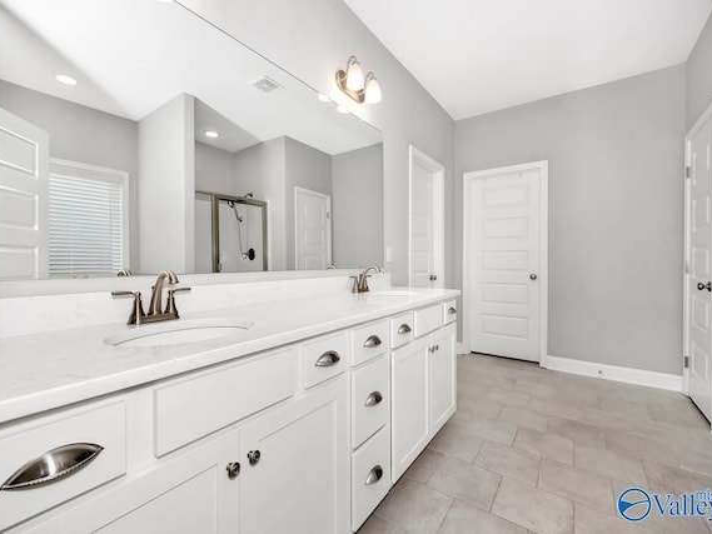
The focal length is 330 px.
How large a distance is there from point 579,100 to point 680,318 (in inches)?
81.4

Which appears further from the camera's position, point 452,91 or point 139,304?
point 452,91

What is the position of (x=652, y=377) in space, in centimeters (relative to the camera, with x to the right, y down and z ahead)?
(248, 92, 281)

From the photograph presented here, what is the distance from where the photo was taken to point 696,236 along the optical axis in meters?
2.43

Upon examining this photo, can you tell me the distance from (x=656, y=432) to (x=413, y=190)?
2333 millimetres

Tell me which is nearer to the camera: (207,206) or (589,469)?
(207,206)

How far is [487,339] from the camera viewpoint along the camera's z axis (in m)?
3.66

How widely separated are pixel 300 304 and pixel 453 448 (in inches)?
49.3

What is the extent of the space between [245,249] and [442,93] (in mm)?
2710

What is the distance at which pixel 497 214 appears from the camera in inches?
140

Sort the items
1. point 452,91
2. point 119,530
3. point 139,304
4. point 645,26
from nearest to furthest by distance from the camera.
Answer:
point 119,530 < point 139,304 < point 645,26 < point 452,91

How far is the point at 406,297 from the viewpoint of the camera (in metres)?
1.81

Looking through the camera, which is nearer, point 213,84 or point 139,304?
point 139,304

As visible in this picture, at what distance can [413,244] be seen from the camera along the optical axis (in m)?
2.91

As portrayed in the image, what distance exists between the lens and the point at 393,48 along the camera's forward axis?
2490mm

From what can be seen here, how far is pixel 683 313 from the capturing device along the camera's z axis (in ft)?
8.83

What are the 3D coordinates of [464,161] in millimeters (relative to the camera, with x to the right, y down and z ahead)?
(1214, -1179, 3695)

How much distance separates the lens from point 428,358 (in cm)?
169

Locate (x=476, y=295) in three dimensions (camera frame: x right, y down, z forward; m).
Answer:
(1.34, 0.32, 3.70)

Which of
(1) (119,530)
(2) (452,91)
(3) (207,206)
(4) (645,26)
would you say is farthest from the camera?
(2) (452,91)

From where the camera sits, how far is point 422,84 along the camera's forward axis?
3.00m

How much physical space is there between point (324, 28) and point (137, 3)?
3.66 ft

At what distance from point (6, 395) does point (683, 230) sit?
3.87 meters
